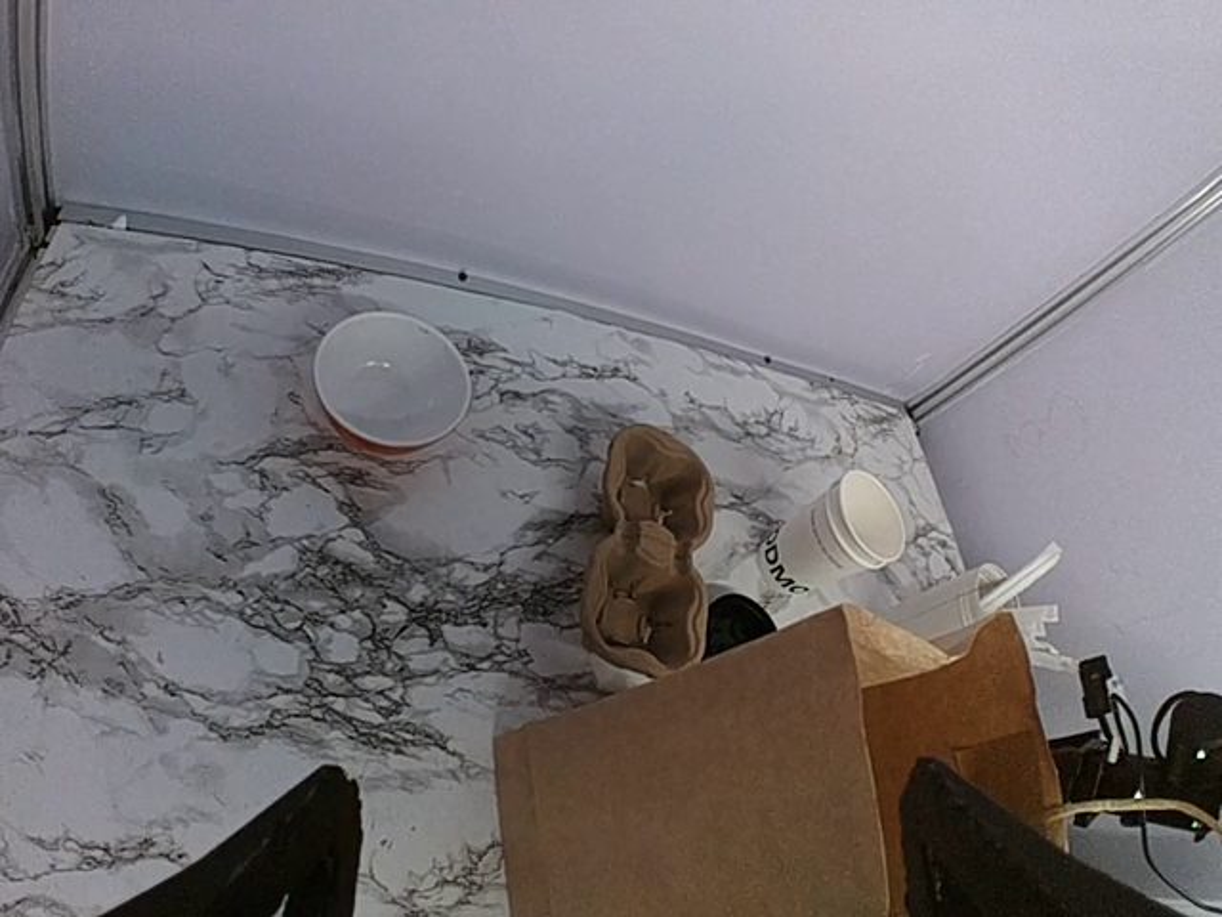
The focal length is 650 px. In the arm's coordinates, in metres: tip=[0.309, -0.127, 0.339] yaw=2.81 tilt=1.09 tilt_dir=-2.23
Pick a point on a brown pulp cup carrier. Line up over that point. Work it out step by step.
Brown pulp cup carrier: pixel (642, 600)
Going straight down, the gripper lands at: (348, 812)
Offset right in the image: about 0.208 m
Offset up in the image: about 0.183 m
Image right, in the arm's axes = (cos(yaw), sin(yaw)) = (cos(2.81), sin(2.81)) = (-0.946, 0.326)
Image up, in the arm's axes = (-sin(yaw), cos(yaw)) = (-0.326, -0.946)
Move = offset right * image right + offset up * image up = 0.208 * (-0.946, 0.326) + 0.183 * (-0.326, -0.946) = (-0.256, -0.105) m
Target = tip + move = (0.309, -0.127) + (-0.256, -0.105) = (0.053, -0.232) m
Distance to move = sqrt((-0.256)^2 + (-0.105)^2) = 0.277 m
Lined up already (within 0.02 m)? 0.277 >= 0.02, so no
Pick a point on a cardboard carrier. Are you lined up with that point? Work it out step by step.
Cardboard carrier: pixel (736, 784)
Going straight down, the gripper lands at: (348, 812)
Offset right in the image: about 0.092 m
Offset up in the image: about 0.013 m
Image right, in the arm's axes = (cos(yaw), sin(yaw)) = (cos(2.81), sin(2.81)) = (-0.946, 0.326)
Image up, in the arm's axes = (-sin(yaw), cos(yaw)) = (-0.326, -0.946)
Move = offset right * image right + offset up * image up = 0.092 * (-0.946, 0.326) + 0.013 * (-0.326, -0.946) = (-0.091, 0.018) m
Target = tip + move = (0.309, -0.127) + (-0.091, 0.018) = (0.218, -0.109) m
Distance to move = sqrt((-0.091)^2 + 0.018^2) = 0.093 m
Lined up (within 0.02 m)? 0.093 >= 0.02, so no
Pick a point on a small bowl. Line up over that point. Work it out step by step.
Small bowl: pixel (392, 383)
Going straight down, the gripper lands at: (348, 812)
Offset right in the image: about -0.023 m, ignoring height (the point only appears right of the landing spot because of the viewpoint)
Offset up in the image: about 0.306 m
Image right, in the arm's axes = (cos(yaw), sin(yaw)) = (cos(2.81), sin(2.81)) = (-0.946, 0.326)
Image up, in the arm's axes = (-sin(yaw), cos(yaw)) = (-0.326, -0.946)
Move = offset right * image right + offset up * image up = -0.023 * (-0.946, 0.326) + 0.306 * (-0.326, -0.946) = (-0.078, -0.297) m
Target = tip + move = (0.309, -0.127) + (-0.078, -0.297) = (0.231, -0.424) m
Distance to move = sqrt((-0.078)^2 + (-0.297)^2) = 0.307 m
Lined up already (within 0.02 m)? 0.307 >= 0.02, so no
